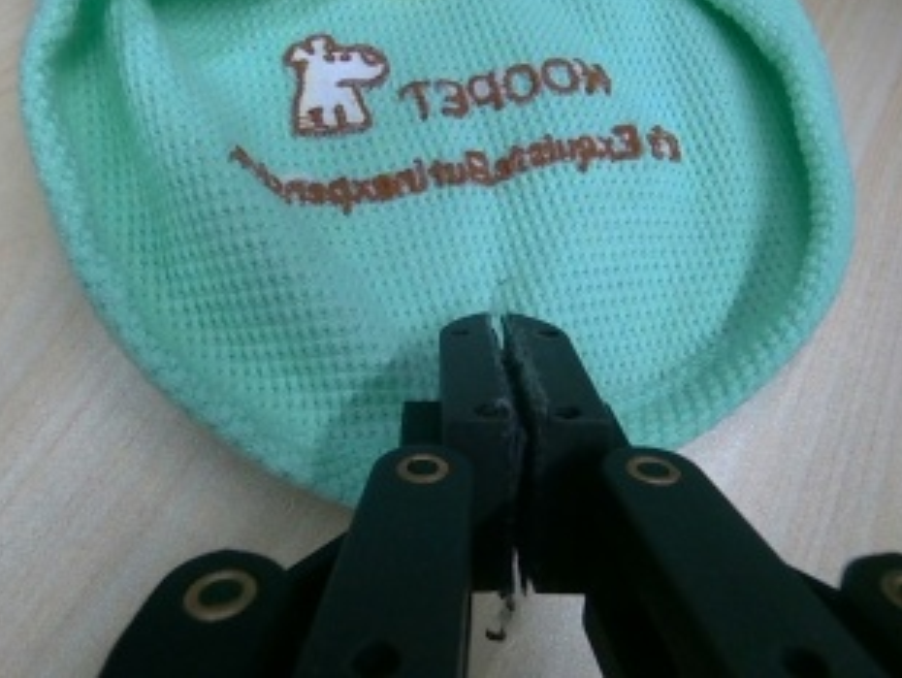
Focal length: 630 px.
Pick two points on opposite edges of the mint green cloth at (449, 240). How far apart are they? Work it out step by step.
True size ≈ 14.6 cm
Edges: (65, 240), (848, 240)
Apparent size = 848 - 65 = 783 px
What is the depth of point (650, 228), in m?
0.11
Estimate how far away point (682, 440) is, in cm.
9.7
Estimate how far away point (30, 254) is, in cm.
11.1
